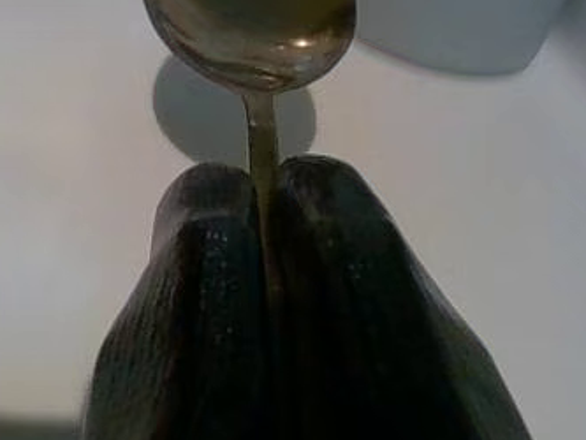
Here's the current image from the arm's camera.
Quick one: depth of the point at (444, 32), in centimetres? Roughly is fine.
=> 22
How much is the distance from the point at (444, 32) to the point at (419, 136), in centimetres? Roughly is fine.
=> 4
Depth-wise, which is further back, the point at (48, 402) or the point at (340, 117)?
=> point at (340, 117)
Compare the point at (257, 73) with the point at (375, 270): which one is closer to the camera?
=> point at (375, 270)
Estimate the camera's range to the point at (419, 136). Report lengths in centimetres. Roughly is fine.
=> 20
